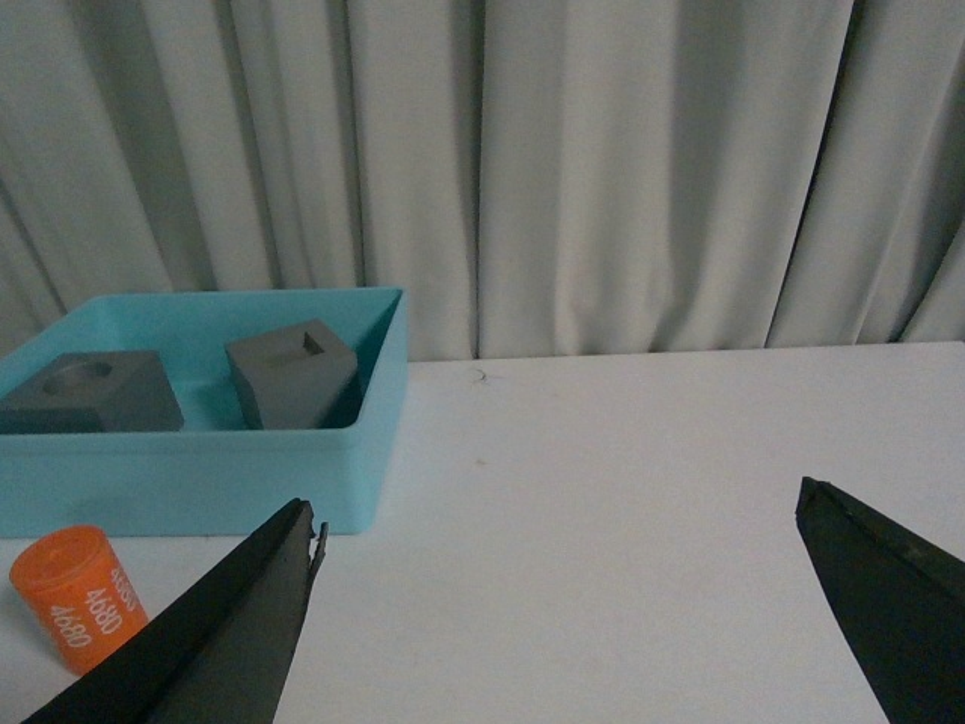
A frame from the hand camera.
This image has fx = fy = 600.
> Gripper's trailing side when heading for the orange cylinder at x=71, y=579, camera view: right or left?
right
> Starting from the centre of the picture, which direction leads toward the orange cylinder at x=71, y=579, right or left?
left
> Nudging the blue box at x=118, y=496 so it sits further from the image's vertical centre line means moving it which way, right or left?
left
